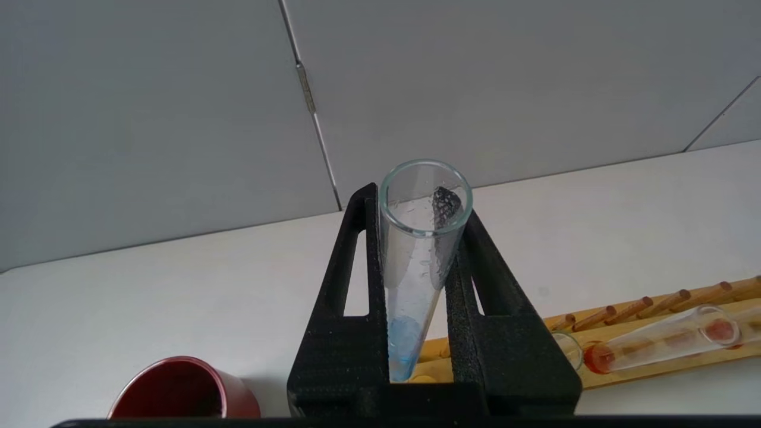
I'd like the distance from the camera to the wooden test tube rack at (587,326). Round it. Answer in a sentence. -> That's 11 inches.
